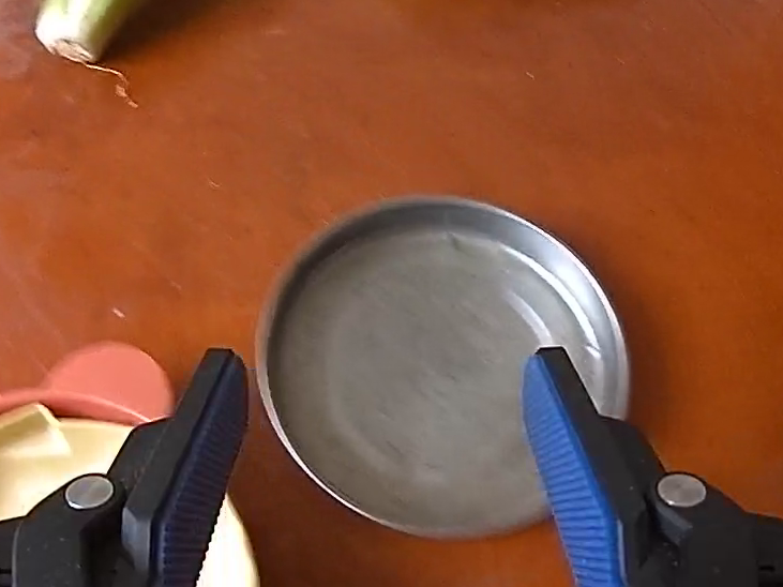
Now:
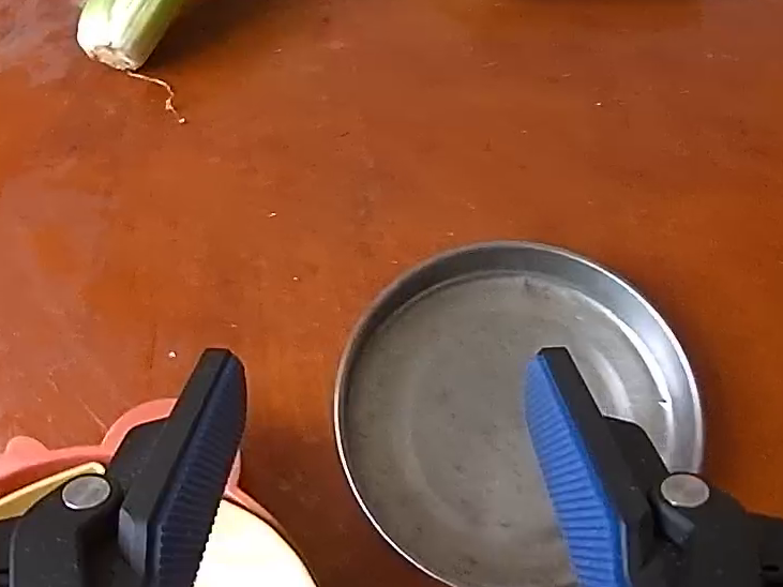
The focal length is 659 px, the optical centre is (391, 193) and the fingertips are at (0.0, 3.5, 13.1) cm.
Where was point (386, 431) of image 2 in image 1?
[312, 376]
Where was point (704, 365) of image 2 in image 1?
[635, 314]
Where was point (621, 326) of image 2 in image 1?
[549, 277]
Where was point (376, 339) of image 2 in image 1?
[303, 289]
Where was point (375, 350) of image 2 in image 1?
[302, 300]
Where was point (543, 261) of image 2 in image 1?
[469, 217]
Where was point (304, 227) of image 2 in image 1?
[243, 193]
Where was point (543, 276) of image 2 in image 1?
[470, 231]
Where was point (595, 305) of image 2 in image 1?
[522, 259]
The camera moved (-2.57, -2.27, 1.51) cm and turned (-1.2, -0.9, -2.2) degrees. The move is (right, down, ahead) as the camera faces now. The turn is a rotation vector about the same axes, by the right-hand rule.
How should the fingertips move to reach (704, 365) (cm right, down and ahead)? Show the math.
Same point in image 1: (635, 314)
Lens distortion: too large to triangulate
Depth by eye ≈ 25.5 cm
Right of the camera ≈ 13.5 cm
Down from the camera ≈ 7.4 cm
Offset = (right, down, depth) - fingertips = (13.5, 7.4, 25.5) - (0.0, 3.5, 13.1) = (13.5, 3.9, 12.4) cm
Between the fingers? no
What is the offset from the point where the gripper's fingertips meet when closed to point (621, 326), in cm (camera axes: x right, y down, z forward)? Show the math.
Same point in image 1: (549, 277)
Lens distortion: too large to triangulate
Depth by eye ≈ 25.5 cm
Right of the camera ≈ 9.5 cm
Down from the camera ≈ 5.4 cm
Offset = (right, down, depth) - fingertips = (9.5, 5.4, 25.5) - (0.0, 3.5, 13.1) = (9.5, 1.9, 12.4) cm
Between the fingers? no
